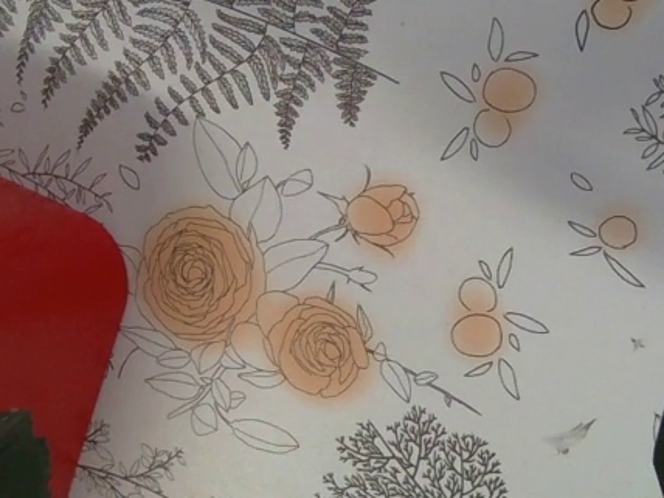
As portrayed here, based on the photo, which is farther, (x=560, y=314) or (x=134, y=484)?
(x=134, y=484)

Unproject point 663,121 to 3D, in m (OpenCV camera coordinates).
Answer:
(0.077, -0.030, 0.151)

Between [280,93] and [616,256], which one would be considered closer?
[616,256]

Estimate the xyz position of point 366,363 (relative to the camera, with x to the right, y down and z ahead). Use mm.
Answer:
(9, 30, 179)

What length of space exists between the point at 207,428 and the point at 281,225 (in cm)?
6.3

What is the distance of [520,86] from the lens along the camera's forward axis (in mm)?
161

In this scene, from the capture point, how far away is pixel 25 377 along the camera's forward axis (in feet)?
0.556

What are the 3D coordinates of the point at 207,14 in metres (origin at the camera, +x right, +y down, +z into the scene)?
(-0.035, -0.066, 0.186)

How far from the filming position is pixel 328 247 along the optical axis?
180 millimetres

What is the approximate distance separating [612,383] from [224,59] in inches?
5.21

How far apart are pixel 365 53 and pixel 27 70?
10.9 centimetres

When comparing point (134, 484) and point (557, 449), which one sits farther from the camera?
point (134, 484)

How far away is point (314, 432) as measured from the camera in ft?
0.609

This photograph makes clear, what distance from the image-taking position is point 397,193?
17.3 cm

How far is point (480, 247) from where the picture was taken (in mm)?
167

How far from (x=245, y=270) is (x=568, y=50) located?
10.2cm

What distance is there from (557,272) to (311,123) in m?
0.075

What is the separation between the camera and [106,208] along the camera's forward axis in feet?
0.660

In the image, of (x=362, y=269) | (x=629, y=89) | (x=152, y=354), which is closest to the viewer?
(x=629, y=89)

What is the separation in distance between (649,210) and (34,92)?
0.589 feet

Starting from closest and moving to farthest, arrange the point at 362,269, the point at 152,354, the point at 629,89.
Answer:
the point at 629,89, the point at 362,269, the point at 152,354

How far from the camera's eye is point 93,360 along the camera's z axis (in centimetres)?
19.7

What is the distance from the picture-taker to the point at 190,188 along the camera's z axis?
0.629 feet
